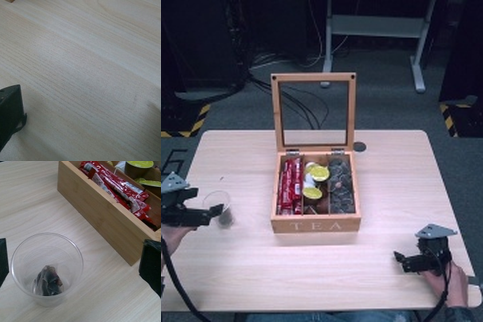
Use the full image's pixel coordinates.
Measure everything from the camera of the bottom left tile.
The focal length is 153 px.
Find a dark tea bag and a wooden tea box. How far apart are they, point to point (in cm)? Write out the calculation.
Dark tea bag: at (48, 281), depth ≈ 20.5 cm
Wooden tea box: at (107, 220), depth ≈ 25.7 cm
Difference in the image plane ≈ 13.1 cm
Depth difference = 25.7 - 20.5 = 5.2 cm
Straight-line distance = sqrt(difference in the image plane^2 + depth difference^2) = sqrt(13.1^2 + 5.2^2) = 14.1 cm
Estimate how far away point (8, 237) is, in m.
0.276
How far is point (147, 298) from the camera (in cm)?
22.7
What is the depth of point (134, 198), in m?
0.240
